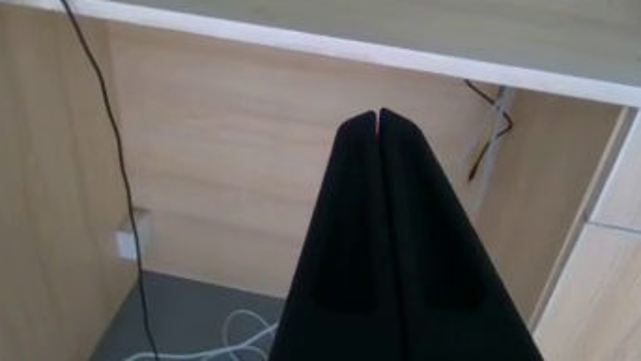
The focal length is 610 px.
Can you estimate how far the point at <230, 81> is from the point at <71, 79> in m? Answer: approx. 0.284 metres
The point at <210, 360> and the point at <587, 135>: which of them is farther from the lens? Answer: the point at <210, 360>
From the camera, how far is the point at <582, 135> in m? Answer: approx. 0.642 metres
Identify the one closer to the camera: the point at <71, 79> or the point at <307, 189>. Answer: the point at <71, 79>
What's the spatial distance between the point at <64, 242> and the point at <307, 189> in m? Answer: approx. 0.481 metres
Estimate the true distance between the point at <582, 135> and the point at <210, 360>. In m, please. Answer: approx. 1.017 metres
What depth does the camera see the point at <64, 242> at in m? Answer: approx. 1.127 metres
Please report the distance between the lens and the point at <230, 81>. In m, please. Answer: approx. 1.158 metres
